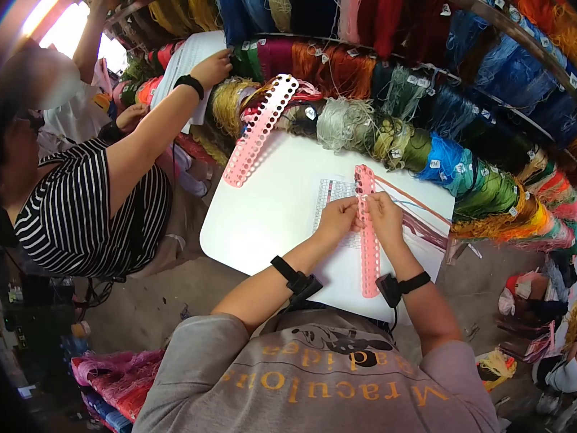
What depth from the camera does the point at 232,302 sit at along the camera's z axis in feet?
1.13

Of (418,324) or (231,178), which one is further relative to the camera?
(231,178)

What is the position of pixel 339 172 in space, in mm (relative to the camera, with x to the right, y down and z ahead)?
(120, -105, 509)

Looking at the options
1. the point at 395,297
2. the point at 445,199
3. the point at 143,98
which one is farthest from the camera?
the point at 143,98

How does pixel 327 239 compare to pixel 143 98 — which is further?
pixel 143 98

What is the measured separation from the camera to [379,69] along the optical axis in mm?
409

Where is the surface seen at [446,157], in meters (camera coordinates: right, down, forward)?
(0.337, -0.130, 0.379)

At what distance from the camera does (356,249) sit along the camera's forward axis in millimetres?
473

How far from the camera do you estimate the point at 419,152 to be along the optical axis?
15.83 inches

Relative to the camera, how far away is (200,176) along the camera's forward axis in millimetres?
1462

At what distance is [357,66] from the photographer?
1.410 feet

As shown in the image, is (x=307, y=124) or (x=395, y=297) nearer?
(x=395, y=297)

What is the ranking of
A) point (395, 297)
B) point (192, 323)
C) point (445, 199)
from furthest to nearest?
1. point (445, 199)
2. point (395, 297)
3. point (192, 323)

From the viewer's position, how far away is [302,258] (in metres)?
0.38

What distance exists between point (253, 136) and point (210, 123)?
6.80 inches

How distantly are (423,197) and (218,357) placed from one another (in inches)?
21.20

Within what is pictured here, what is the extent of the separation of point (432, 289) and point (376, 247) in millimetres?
162

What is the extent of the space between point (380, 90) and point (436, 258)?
17.40 inches

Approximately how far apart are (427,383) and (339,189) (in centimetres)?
42.9

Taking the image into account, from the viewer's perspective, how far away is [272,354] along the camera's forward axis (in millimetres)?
245

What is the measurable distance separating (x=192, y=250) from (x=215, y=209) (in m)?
0.25

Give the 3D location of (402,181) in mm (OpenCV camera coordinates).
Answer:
(279, -88, 490)

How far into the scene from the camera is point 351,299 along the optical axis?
0.46m
